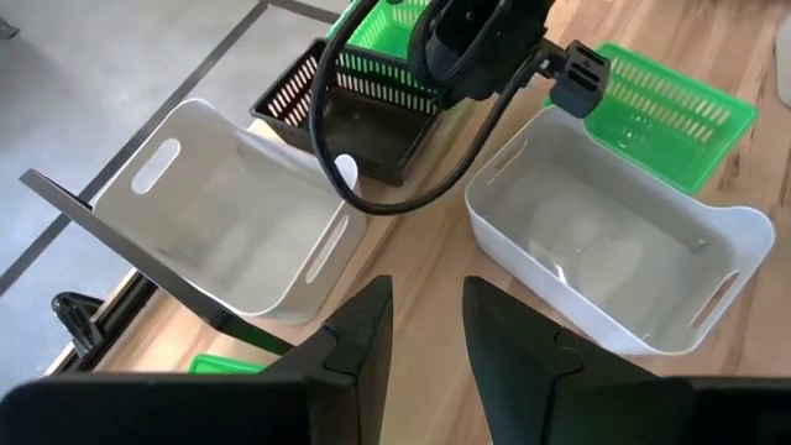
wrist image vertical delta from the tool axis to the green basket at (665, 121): up: 1.7 centimeters
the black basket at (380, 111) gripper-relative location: left: 3.3 centimeters, up: 2.1 centimeters and forward: 39.1 centimeters
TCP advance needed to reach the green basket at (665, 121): 32.8 centimeters
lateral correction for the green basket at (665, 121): right: 26.6 centimeters
